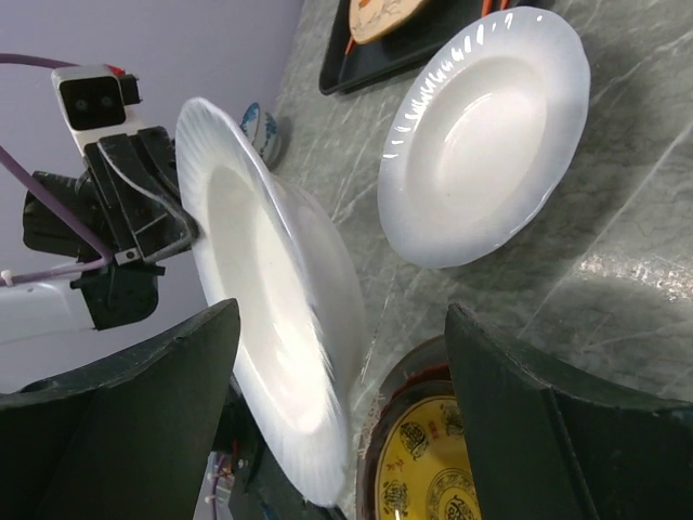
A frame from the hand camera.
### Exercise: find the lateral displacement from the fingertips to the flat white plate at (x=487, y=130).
Maybe 10.2 centimeters to the right.

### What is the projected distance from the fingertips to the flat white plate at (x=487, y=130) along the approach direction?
Roughly 19.1 centimeters ahead of the tips.

